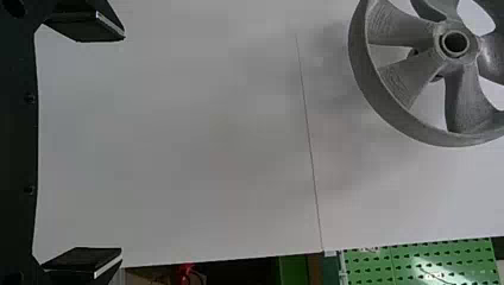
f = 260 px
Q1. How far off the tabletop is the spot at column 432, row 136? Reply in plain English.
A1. It's 4.4in up.

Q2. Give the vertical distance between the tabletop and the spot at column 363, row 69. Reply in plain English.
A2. Its height is 4.8in.

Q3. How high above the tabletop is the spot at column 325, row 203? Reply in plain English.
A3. It's 0.0in up.

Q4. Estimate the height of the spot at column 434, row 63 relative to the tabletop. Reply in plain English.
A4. It's 4.6in up.

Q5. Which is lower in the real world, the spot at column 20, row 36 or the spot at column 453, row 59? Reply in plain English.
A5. It's the spot at column 453, row 59.

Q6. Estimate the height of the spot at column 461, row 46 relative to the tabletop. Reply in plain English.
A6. Its height is 4.4in.

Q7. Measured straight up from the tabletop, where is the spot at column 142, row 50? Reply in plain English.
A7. It's 0.0in up.

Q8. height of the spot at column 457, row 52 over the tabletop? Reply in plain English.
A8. It's 4.3in up.

